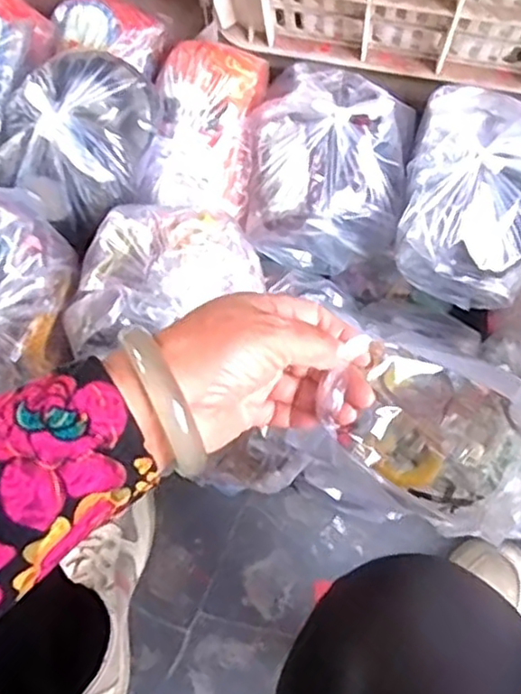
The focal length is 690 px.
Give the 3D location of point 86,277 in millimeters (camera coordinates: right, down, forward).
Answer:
(-128, -52, 516)

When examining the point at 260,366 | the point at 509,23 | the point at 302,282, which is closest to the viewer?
the point at 260,366

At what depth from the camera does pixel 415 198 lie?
533 mm

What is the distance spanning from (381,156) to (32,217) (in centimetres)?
27.3

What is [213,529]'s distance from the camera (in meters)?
0.738

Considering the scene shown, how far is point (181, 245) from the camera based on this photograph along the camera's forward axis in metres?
0.511

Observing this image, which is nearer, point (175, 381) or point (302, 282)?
point (175, 381)

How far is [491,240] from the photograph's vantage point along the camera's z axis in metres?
0.526

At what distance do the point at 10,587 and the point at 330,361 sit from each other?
17.6cm

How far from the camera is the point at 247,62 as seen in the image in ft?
1.873

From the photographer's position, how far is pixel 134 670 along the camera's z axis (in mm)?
725

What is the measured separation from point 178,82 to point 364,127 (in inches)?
6.32

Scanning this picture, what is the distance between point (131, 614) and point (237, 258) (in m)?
0.418

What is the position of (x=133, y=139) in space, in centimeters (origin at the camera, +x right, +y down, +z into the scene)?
(-10.1, -16.5, 54.5)

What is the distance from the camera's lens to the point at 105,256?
1.686 feet

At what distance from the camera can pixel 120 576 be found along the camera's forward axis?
695 millimetres

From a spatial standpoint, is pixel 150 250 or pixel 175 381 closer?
pixel 175 381

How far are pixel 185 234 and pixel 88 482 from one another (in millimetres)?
255

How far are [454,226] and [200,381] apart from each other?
0.957 feet

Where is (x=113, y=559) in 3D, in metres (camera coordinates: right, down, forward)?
(-0.139, 0.201, 0.683)

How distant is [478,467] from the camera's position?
0.494 metres

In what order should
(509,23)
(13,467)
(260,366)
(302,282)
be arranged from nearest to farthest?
(13,467), (260,366), (509,23), (302,282)
